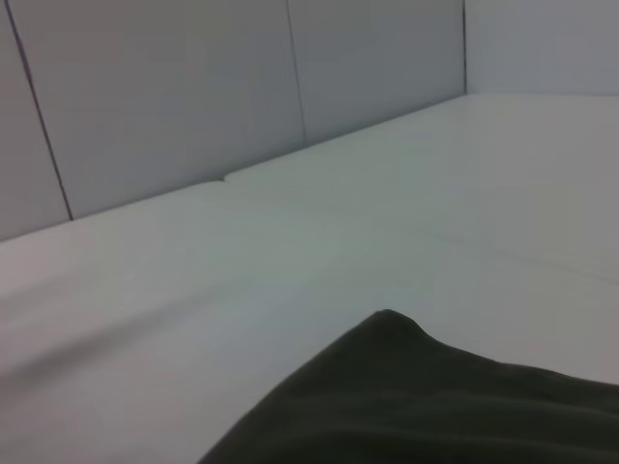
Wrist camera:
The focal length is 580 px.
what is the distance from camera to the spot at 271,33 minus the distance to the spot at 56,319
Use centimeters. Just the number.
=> 39.6
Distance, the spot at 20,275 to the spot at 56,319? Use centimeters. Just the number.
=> 14.0
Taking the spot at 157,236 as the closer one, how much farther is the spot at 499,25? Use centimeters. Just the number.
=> 40.4
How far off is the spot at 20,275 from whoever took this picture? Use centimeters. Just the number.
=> 60.0
